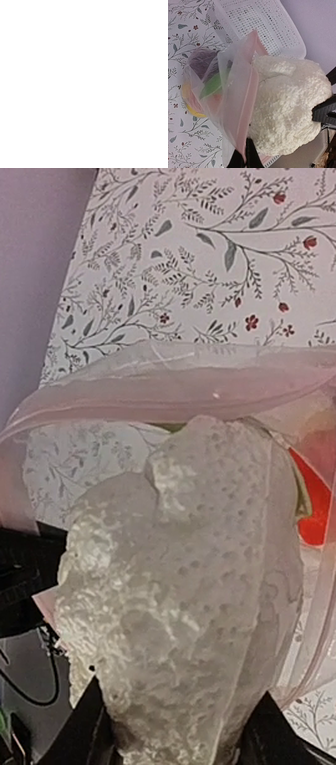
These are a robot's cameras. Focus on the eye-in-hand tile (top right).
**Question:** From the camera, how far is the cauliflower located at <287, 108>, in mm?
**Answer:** 92 mm

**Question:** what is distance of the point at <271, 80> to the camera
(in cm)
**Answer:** 10.0 cm

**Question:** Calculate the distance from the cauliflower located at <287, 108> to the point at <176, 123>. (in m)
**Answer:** 0.324 m

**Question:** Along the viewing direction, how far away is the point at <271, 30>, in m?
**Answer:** 0.482 m

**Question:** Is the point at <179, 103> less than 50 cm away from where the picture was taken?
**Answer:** yes

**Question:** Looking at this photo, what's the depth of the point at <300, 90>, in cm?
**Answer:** 9.5 cm

